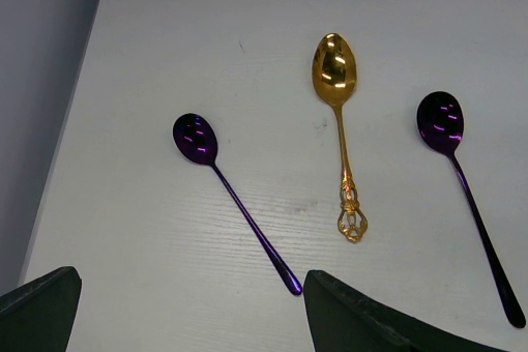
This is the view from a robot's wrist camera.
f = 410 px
If you removed whichever of the gold spoon at (332, 69) or the dark purple spoon at (195, 137) is further left in the image, which would remain?
A. the dark purple spoon B. the gold spoon
Answer: B. the gold spoon
If the dark purple spoon at (195, 137) and the gold spoon at (332, 69) swapped places, which way would the dark purple spoon at (195, 137) have to move across the image, left or right?
A. right B. left
Answer: A. right
If a level laser beam moves upward across the image from its bottom, which of the dark purple spoon at (195, 137) or the gold spoon at (332, 69) does it cross first?
A. the dark purple spoon B. the gold spoon
Answer: A. the dark purple spoon
